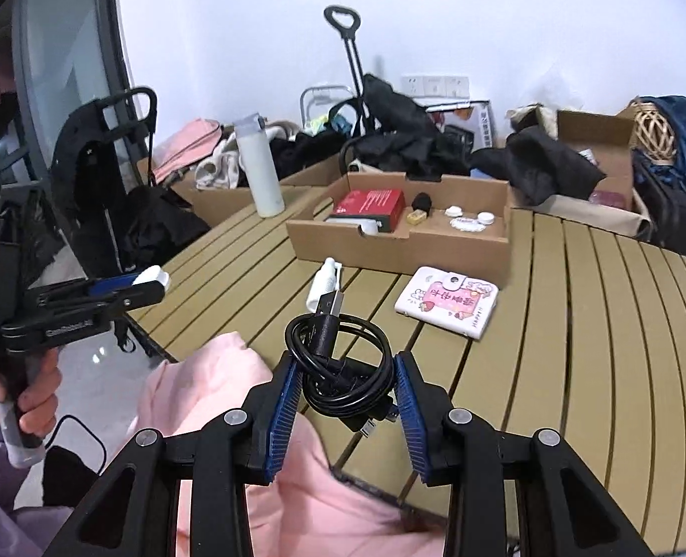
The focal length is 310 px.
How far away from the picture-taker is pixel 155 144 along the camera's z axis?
1.40 m

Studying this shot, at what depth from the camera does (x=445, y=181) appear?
1.640 ft

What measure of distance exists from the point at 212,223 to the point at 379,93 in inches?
27.36

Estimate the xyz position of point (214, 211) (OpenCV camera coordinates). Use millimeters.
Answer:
(-426, -224, 942)

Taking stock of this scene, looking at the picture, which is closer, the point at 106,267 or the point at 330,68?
the point at 106,267

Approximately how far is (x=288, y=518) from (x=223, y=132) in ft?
5.37

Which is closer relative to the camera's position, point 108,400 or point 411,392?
point 411,392

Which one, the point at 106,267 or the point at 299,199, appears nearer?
the point at 299,199

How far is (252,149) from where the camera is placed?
55.3cm

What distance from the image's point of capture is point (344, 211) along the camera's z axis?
1.674 ft

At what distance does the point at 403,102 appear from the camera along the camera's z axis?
0.82 metres

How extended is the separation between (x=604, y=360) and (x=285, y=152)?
90.7 centimetres

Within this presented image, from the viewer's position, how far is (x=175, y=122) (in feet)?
4.76

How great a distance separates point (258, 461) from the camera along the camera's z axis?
6.3 cm

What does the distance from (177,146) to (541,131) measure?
60.53 inches

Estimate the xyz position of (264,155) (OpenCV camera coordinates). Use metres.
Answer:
(-0.160, -0.248, 0.571)

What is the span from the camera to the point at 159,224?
0.82 metres
